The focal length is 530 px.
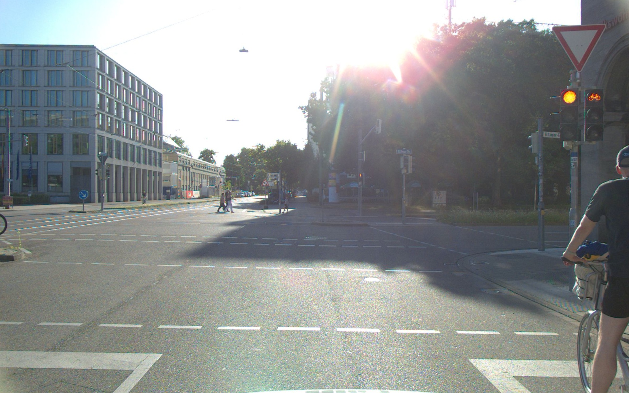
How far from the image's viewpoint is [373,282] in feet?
31.8

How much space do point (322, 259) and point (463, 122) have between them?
3800 cm

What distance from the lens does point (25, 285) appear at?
8619mm

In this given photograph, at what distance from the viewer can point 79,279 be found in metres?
9.32

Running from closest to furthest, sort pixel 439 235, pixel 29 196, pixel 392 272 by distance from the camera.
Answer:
pixel 392 272, pixel 439 235, pixel 29 196

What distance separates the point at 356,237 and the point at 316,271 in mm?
8036

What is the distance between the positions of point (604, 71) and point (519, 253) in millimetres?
4927

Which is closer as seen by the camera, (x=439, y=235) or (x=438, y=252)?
(x=438, y=252)

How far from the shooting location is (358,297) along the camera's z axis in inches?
326

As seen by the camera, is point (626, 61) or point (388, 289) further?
point (626, 61)

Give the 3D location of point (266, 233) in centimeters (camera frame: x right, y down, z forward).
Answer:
(-205, 145, 2024)

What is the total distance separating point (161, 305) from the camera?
293 inches

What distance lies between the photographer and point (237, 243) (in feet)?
53.9

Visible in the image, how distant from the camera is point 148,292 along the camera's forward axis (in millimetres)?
8284

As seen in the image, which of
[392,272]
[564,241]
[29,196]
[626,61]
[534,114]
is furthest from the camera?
[29,196]

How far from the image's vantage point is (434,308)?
7597 millimetres

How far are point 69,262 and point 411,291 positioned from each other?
23.9 ft

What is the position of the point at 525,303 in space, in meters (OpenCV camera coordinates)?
(3.10, 1.58, 7.96)

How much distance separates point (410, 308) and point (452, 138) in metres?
36.7

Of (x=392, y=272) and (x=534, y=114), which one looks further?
(x=534, y=114)

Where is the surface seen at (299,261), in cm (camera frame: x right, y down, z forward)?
(-46, 153, 1236)

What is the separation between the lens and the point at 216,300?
7.75m

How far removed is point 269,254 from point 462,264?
4859 mm
